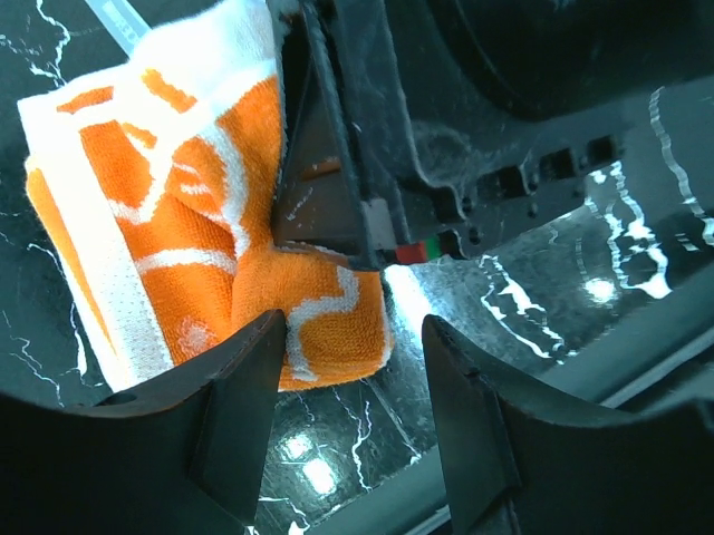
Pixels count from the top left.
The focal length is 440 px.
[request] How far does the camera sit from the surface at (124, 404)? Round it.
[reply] The depth is 7 centimeters.
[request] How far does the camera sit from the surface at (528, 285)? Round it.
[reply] The depth is 20 centimeters.
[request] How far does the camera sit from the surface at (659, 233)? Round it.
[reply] The depth is 20 centimeters.
